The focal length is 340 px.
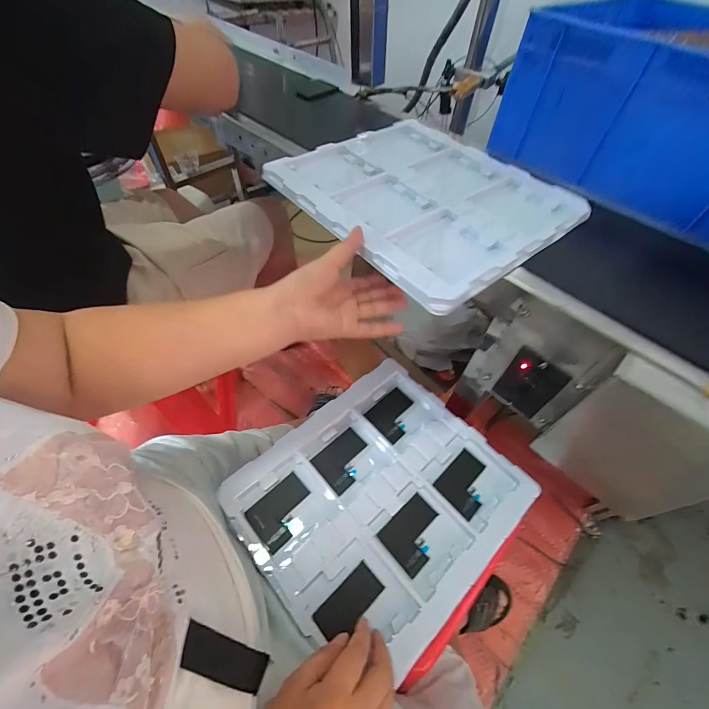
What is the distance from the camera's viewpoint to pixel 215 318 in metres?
0.295

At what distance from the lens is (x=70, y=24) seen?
37.2 cm

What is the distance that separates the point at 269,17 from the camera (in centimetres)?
97.4

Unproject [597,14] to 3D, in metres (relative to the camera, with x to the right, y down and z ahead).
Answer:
(0.311, -0.434, 0.435)

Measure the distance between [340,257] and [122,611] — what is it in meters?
0.290

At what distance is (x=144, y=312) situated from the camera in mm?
291

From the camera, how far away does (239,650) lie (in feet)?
0.824

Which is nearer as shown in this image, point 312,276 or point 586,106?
point 312,276

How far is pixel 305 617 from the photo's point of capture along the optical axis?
359 millimetres

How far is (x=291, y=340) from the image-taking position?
312 millimetres

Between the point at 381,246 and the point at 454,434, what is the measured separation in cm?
28.5

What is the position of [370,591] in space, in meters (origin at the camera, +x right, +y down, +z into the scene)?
(0.018, 0.263, 0.378)

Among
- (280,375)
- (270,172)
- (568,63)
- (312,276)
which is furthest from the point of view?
(280,375)

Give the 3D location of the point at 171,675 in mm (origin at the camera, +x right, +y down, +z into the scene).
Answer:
(-108, 189, 201)

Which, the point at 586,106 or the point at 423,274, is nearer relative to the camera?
the point at 423,274

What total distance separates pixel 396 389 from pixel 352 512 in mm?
189

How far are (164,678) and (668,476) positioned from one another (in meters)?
0.648

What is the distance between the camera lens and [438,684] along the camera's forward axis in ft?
1.362

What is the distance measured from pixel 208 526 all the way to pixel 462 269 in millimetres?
354

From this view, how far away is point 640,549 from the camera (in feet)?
2.736

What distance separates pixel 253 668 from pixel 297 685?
4.7 cm

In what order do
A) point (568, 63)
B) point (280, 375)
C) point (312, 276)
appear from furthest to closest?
1. point (280, 375)
2. point (568, 63)
3. point (312, 276)

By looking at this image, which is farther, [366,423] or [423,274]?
[366,423]
